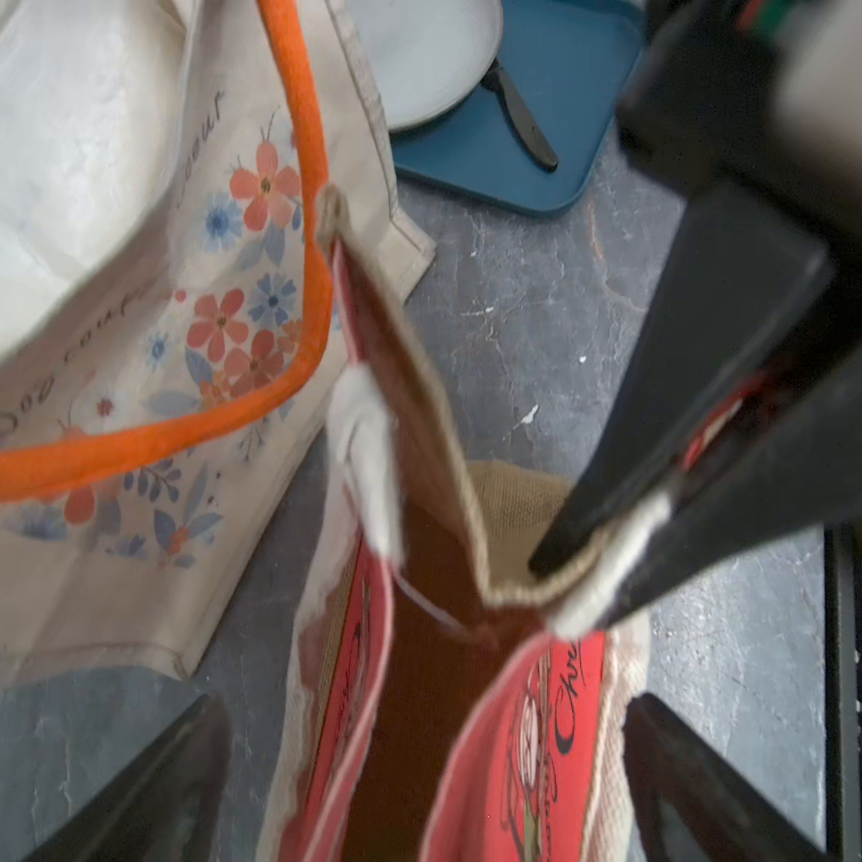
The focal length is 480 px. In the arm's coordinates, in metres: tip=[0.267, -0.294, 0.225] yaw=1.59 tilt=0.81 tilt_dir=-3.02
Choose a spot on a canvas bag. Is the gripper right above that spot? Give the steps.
Canvas bag: pixel (1, 594)
Where the gripper would land: (468, 644)
Gap right in the picture ≈ -0.187 m
Gap up in the picture ≈ 0.025 m
Picture right, in the arm's axes = (cos(yaw), sin(yaw)) = (cos(1.59), sin(1.59)) = (-0.019, 1.000)
Picture up, in the arm's axes = (-sin(yaw), cos(yaw)) = (-1.000, -0.019)
Move = gap right × picture right + gap up × picture up = -0.187 × (-0.019, 1.000) + 0.025 × (-1.000, -0.019) = (-0.021, -0.187) m
Target = tip + move = (0.267, -0.294) + (-0.021, -0.187) = (0.246, -0.481) m
Length of the move = √((-0.021)² + (-0.187)²) = 0.188 m
Lined up (within 0.02 m)? 0.188 ≥ 0.02, so no
